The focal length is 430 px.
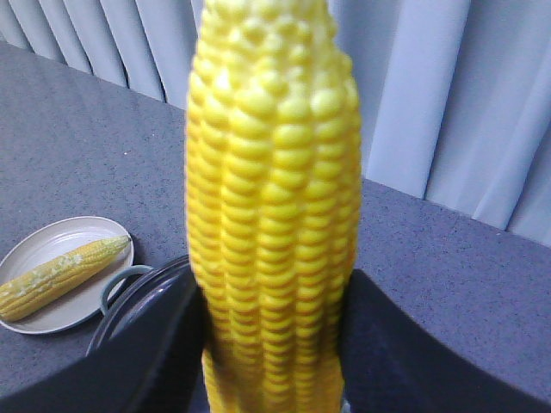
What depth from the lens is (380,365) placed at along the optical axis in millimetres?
79

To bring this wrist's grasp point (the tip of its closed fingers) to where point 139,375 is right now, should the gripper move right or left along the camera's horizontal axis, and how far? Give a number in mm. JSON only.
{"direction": "left", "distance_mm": 22}

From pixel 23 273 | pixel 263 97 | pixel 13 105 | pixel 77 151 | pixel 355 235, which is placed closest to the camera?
pixel 263 97

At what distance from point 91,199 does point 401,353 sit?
74.7cm

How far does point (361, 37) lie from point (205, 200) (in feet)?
1.83

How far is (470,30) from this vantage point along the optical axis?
0.50m

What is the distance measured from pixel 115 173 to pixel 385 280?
0.51 m

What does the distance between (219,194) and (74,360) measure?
1.745ft

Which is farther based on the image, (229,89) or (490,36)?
(490,36)

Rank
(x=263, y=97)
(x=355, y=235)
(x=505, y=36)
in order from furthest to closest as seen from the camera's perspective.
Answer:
(x=505, y=36), (x=355, y=235), (x=263, y=97)

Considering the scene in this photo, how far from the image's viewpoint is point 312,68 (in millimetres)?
79

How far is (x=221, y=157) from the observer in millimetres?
84

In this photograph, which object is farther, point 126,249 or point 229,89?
point 126,249

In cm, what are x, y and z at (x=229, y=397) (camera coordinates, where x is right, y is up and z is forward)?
(-1.2, -5.4, 11.3)

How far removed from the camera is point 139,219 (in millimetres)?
696

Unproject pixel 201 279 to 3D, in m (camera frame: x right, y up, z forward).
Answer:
(-0.018, -0.020, 0.101)

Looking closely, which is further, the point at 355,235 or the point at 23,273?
the point at 23,273

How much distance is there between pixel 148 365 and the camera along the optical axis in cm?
7.3

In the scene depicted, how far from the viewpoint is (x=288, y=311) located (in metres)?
0.09

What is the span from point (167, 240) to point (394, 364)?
2.012 ft

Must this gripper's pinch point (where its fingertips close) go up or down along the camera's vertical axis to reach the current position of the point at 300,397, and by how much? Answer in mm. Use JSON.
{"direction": "down", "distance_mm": 24}

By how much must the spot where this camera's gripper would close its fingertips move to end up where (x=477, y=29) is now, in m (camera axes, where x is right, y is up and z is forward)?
(0.232, 0.218, 0.375)

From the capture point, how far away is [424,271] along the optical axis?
1.921ft

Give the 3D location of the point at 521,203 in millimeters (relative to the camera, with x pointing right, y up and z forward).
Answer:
(340, -15, 595)

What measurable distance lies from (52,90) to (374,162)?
2.572ft

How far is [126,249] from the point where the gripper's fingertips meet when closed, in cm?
54.6

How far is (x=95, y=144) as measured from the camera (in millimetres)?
856
